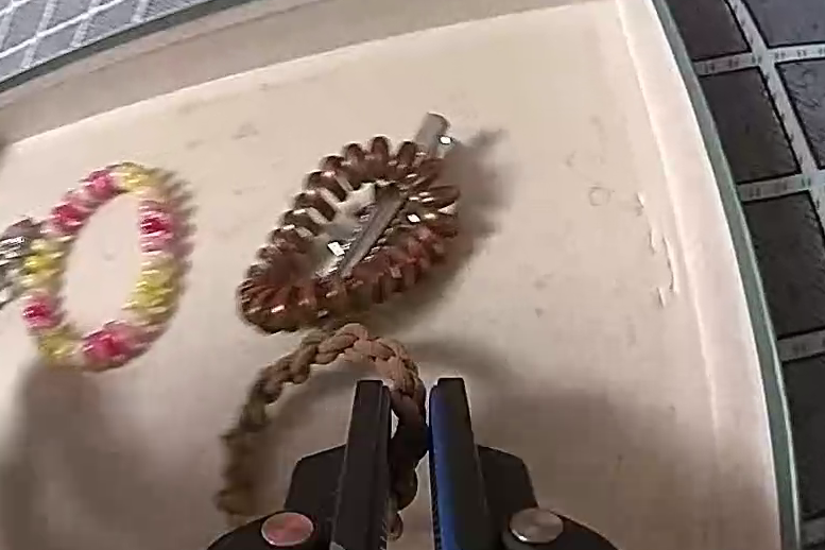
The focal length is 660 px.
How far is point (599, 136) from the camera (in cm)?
17.0
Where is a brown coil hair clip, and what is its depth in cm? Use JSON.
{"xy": [406, 234], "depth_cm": 16.0}
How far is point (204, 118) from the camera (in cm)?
21.6
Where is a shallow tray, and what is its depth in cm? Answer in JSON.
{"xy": [594, 306], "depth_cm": 14.9}
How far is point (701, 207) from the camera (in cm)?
13.5
